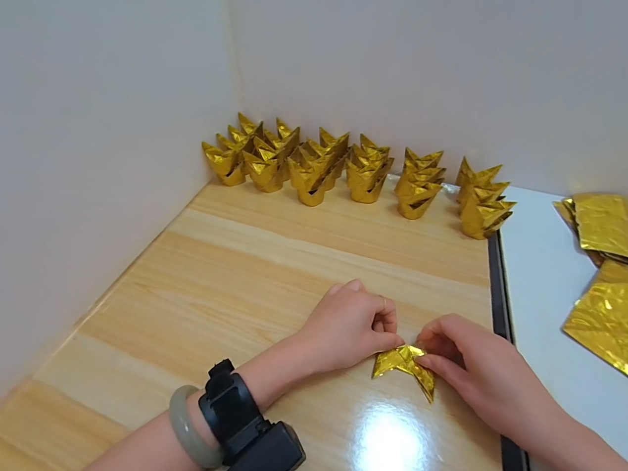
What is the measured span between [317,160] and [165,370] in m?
0.350

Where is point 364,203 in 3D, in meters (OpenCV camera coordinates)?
(0.083, -0.053, 0.460)

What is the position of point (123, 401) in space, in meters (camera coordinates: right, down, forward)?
(-0.182, 0.159, 0.269)

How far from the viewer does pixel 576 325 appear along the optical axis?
30.9 cm

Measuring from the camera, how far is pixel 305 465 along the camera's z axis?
241mm

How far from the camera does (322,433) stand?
258mm

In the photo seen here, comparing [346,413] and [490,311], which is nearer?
[346,413]

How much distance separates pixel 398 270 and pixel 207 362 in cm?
25.0

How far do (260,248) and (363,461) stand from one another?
263 mm

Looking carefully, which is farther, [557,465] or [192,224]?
[192,224]

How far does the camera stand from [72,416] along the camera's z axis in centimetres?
26.1

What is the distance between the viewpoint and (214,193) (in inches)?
18.80

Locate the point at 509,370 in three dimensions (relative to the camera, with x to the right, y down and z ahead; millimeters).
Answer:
(160, 111, 230)

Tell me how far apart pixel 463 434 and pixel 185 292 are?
0.328m

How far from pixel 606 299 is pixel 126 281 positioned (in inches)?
22.81

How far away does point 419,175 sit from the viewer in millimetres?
444

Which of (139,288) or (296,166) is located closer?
(139,288)

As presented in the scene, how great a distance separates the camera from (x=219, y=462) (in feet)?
0.714

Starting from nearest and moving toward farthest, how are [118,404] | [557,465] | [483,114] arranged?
[557,465]
[118,404]
[483,114]

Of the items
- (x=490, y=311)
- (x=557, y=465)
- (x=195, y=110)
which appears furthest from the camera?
(x=195, y=110)

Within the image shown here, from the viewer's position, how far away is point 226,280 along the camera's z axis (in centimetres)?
36.0

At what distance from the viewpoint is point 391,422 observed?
0.264m

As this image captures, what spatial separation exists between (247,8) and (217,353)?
1.808 feet
